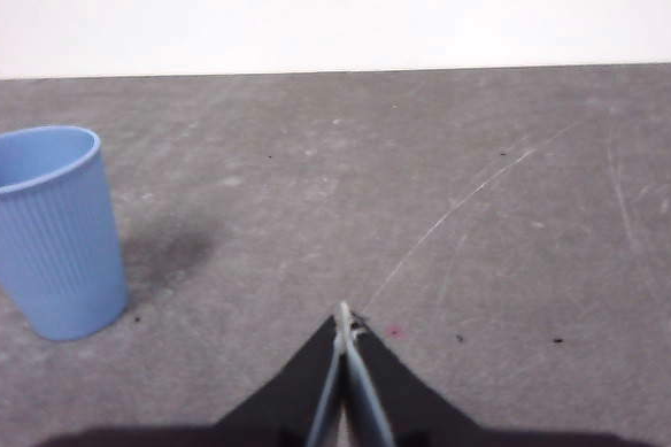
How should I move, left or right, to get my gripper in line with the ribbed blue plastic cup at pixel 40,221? left
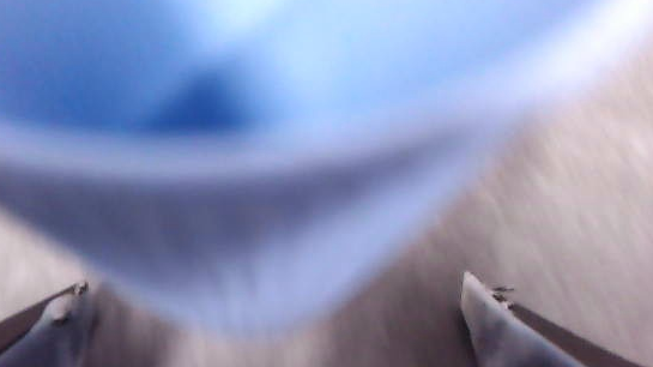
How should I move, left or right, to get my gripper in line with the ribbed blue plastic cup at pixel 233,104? left
